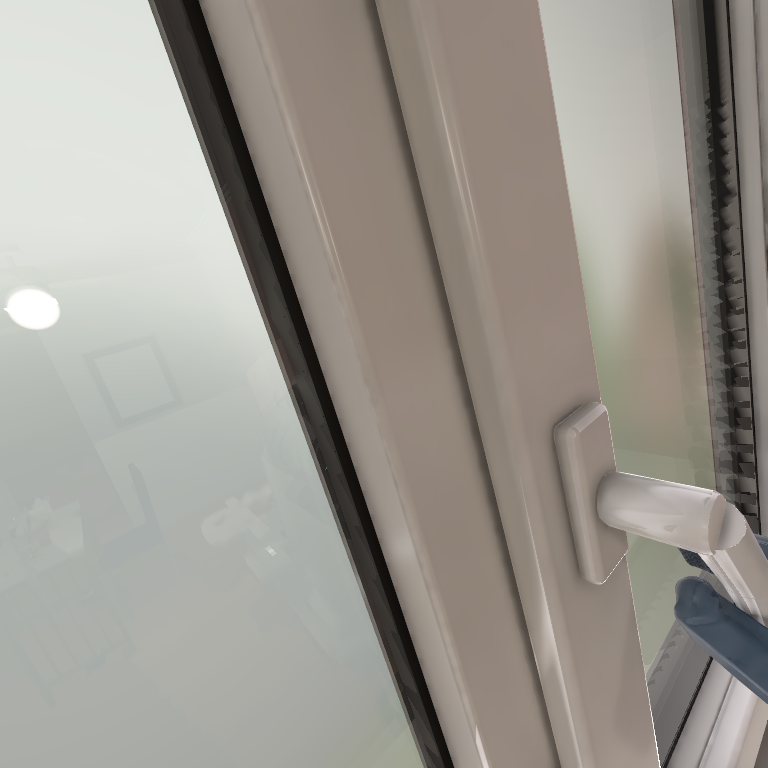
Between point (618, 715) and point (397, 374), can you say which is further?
point (618, 715)

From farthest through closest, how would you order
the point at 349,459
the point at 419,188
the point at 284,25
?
1. the point at 349,459
2. the point at 419,188
3. the point at 284,25

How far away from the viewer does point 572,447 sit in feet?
0.466

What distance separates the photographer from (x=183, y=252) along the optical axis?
156mm

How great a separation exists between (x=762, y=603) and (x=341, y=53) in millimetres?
240

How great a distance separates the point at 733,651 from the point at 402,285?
192 mm

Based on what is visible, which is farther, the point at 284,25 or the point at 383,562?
the point at 383,562

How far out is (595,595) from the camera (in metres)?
0.172

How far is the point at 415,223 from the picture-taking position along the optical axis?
135mm

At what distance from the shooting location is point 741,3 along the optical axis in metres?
0.356

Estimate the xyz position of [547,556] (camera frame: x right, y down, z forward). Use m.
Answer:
(0.062, 0.065, 0.150)

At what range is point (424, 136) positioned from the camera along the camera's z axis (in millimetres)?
121

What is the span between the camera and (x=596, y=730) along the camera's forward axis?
0.177m

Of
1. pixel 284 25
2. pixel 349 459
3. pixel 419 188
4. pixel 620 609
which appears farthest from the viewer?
pixel 620 609

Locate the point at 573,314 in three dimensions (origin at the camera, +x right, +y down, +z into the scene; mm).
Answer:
(74, -27, 155)

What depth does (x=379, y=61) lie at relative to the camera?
124 mm

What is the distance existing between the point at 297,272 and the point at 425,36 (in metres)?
0.075

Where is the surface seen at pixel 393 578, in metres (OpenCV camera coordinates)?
(0.004, 0.083, 0.169)

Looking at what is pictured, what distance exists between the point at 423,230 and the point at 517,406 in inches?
2.71

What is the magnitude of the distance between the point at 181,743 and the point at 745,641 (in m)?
0.229

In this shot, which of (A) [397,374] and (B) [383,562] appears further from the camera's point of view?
(B) [383,562]

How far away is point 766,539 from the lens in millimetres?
178

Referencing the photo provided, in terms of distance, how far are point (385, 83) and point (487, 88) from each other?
3.2 cm
